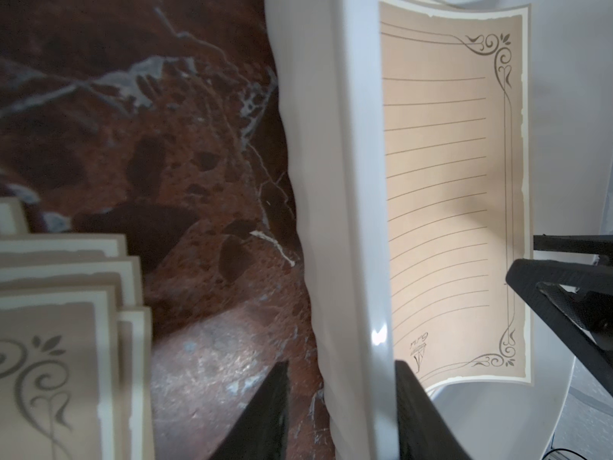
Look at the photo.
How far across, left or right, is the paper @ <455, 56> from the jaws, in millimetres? right by 72mm
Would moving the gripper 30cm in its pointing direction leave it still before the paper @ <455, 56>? no
